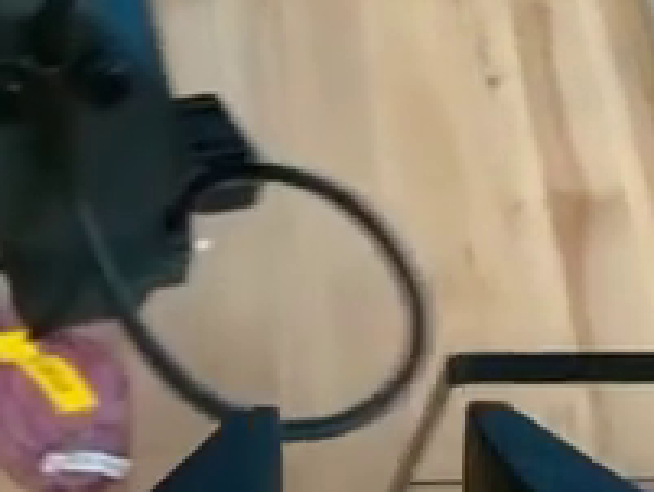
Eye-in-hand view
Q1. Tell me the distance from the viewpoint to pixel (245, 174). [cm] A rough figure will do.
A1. 41

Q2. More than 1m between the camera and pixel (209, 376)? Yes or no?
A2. No

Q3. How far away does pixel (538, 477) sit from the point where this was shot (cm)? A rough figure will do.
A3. 9

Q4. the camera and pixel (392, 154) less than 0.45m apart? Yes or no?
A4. No

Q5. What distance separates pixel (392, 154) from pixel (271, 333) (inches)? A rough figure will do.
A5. 5

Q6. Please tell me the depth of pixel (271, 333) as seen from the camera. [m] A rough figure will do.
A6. 0.53

